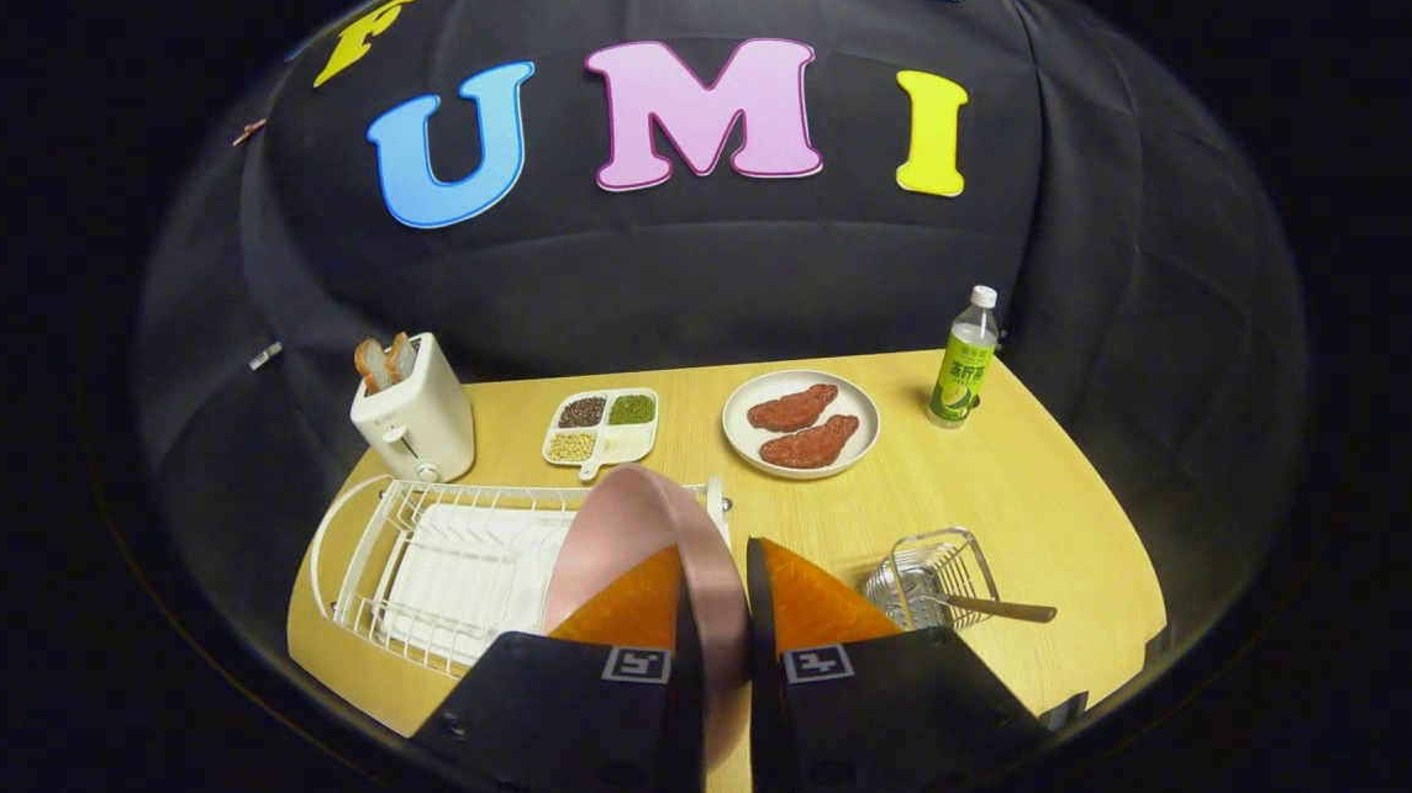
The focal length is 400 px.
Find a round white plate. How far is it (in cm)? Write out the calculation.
Position in the image: (743, 435)
Edges: (723, 424), (879, 424)
Apparent size = 879 − 723 = 156 px
True size ≈ 19.6 cm
Distance = focal length × true size ÷ apparent size = 400 × 19.6 ÷ 156 = 50.3 cm
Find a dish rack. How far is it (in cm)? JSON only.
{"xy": [447, 567], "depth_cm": 31.3}
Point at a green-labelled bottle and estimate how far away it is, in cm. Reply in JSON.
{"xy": [963, 361], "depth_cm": 42.4}
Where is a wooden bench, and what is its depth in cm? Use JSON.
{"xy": [1015, 500], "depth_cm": 36.6}
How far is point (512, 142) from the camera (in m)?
0.421
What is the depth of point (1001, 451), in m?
0.434
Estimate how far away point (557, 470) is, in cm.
45.5
